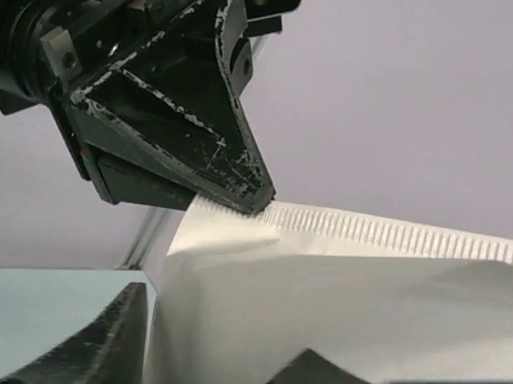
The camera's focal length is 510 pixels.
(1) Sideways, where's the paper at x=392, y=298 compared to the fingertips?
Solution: I'd say 0.057 meters right.
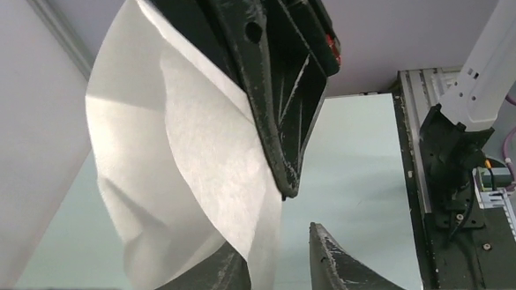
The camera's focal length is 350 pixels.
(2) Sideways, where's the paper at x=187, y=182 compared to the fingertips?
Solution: I'd say 0.032 meters left.
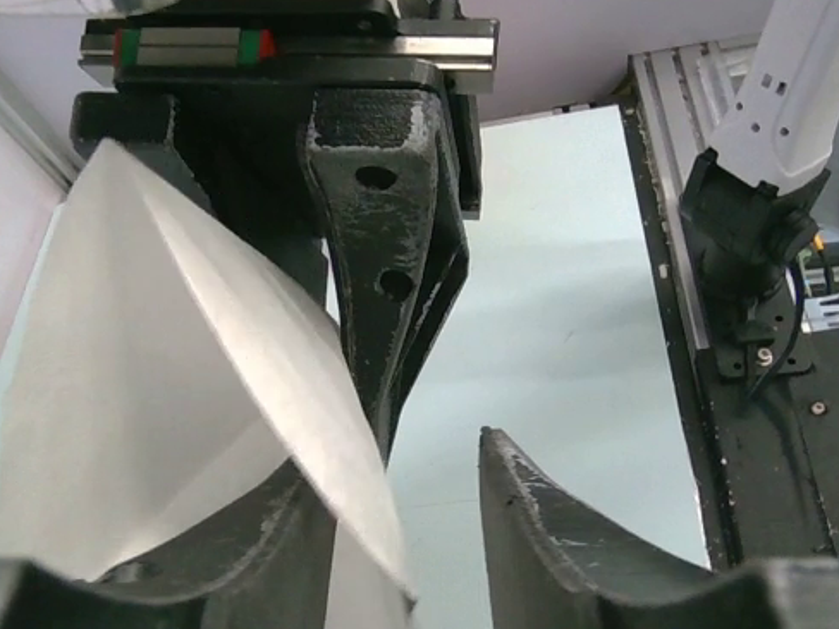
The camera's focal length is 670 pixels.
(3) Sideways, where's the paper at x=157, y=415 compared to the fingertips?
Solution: I'd say 0.046 meters left.
